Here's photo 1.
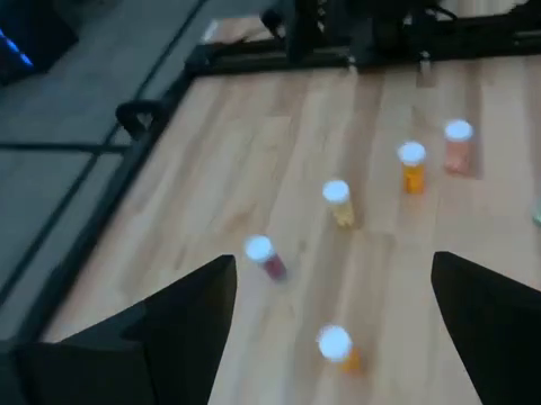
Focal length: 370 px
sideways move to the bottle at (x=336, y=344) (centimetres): 2.0 right
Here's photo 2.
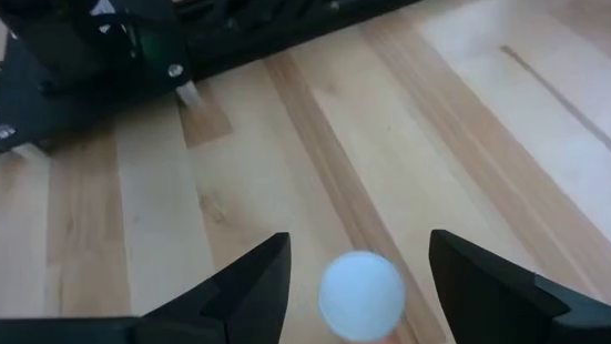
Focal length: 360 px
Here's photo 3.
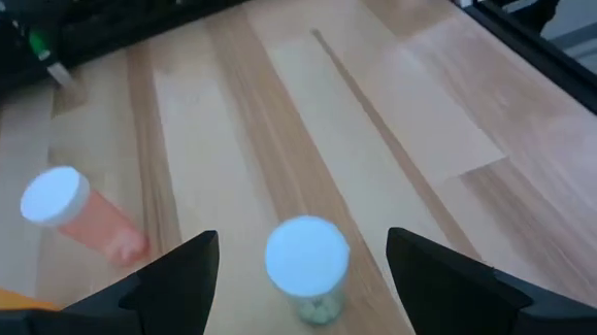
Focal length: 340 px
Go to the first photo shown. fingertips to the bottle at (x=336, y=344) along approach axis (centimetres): 14.2
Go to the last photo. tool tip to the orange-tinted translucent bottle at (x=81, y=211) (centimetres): 9.5
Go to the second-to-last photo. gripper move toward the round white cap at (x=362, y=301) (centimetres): 0.1 right, 1.2 down, 1.0 back
